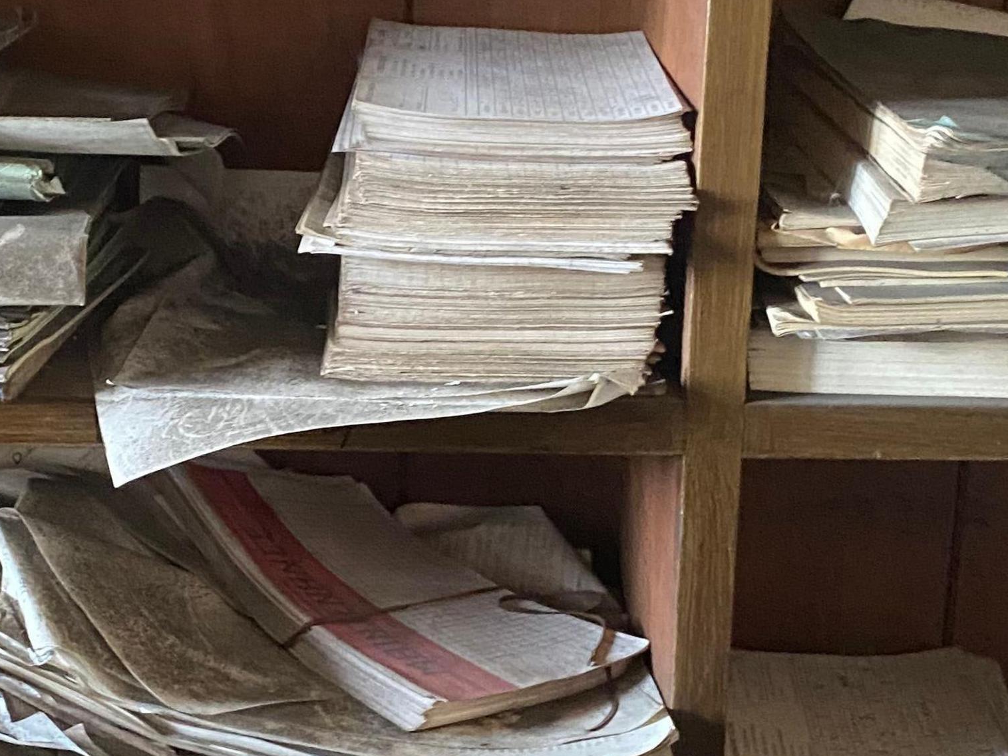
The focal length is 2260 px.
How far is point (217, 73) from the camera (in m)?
1.56
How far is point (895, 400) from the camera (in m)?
1.32
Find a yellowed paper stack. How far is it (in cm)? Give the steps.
Position in the image: (500, 205)
Edges: (333, 376), (650, 48)
Size in pixels = sqrt((650 - 333)**2 + (376 - 48)**2) = 456 px
True size ~ 25.4 cm
Distance from the camera = focal length * true size / size in pixels = 2260 * 25.4 / 456 = 125.9 cm
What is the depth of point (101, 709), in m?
1.32
